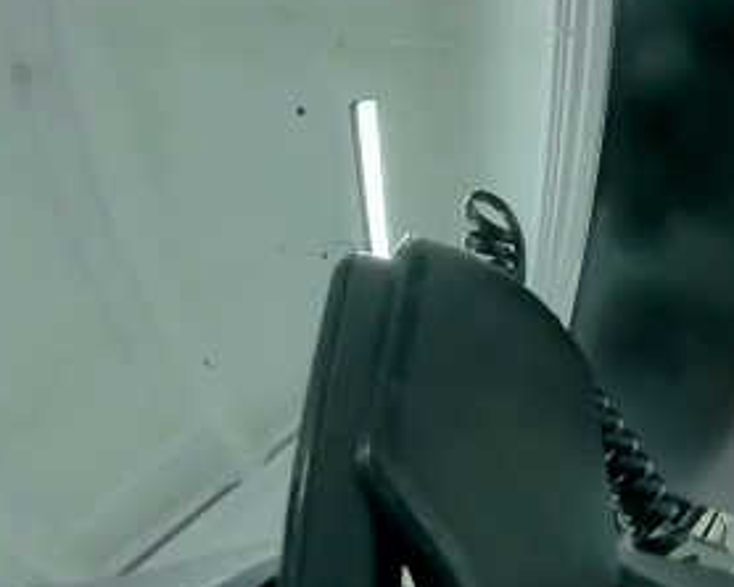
Operator: I want to know how far the surface at x=460, y=25 is from the camera. Give it in m.
Robot: 2.98 metres
Operator: Okay, the surface at x=400, y=48 versus the surface at x=568, y=85: which one's closer to the camera?
Robot: the surface at x=568, y=85
Operator: Estimate the distance between the camera and the surface at x=149, y=318. Give it in m.
Robot: 2.37 metres
Operator: How far apart are the surface at x=365, y=173 and the surface at x=460, y=25 in real space, point to point, in m?
Robot: 1.70 metres
Operator: In terms of distance from the camera, does the surface at x=661, y=80 exceed the surface at x=196, y=487? Reply YES or NO.
Robot: NO
Operator: how far away is the surface at x=365, y=173 from the camera in this shot
Give it in m.
Robot: 2.53 metres
